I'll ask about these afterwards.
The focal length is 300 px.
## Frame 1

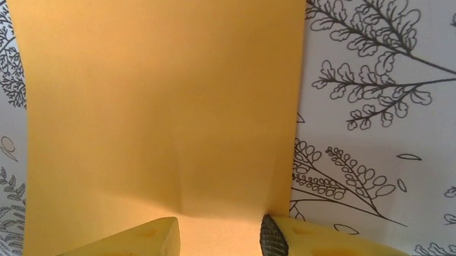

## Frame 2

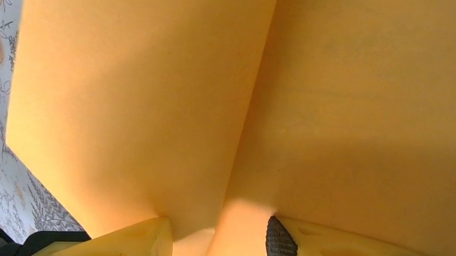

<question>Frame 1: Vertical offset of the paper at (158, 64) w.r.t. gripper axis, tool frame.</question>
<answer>2.0 inches up.</answer>
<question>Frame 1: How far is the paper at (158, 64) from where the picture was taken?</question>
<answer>Roughly 3.3 inches.</answer>
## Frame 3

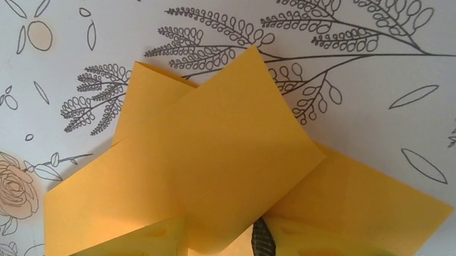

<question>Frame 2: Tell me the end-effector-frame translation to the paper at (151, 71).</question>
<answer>0.8 inches to the left, 1.9 inches up, 0.3 inches forward.</answer>
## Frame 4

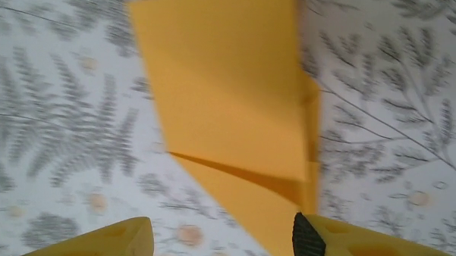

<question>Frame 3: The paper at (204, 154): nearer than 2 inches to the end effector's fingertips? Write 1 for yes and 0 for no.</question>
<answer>1</answer>
